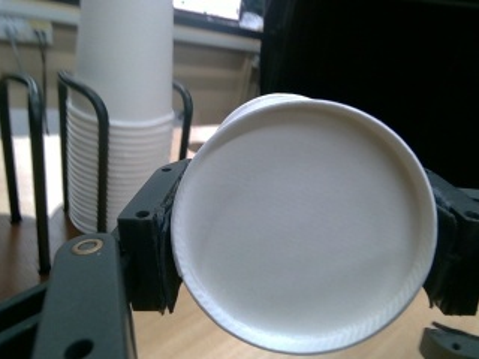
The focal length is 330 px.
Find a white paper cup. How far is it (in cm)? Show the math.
Pixel: (303, 225)
Endpoints: (197, 155), (412, 298)
Size in pixels = √((412 − 197)² + (298 − 155)²) = 258 px
True size ≈ 6.1 cm
Distance = focal length × true size / size in pixels = 330 × 6.1 / 258 = 7.8 cm
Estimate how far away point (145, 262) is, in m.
0.07
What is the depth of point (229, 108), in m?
1.98
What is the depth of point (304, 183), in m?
0.08
